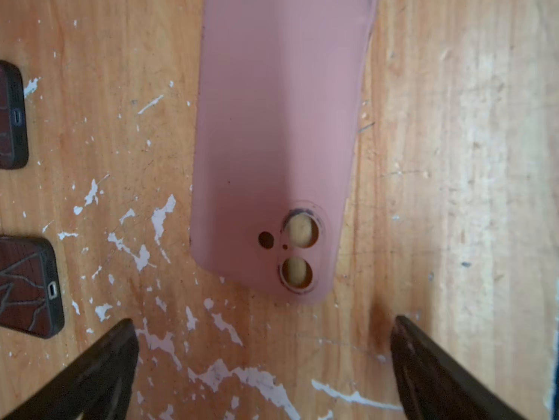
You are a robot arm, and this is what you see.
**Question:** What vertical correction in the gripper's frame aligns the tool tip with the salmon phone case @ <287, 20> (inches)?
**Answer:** 3.9 inches up

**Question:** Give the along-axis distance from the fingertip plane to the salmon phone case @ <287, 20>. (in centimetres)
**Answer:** 6.9 centimetres

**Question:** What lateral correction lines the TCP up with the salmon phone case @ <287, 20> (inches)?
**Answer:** 0.5 inches to the right

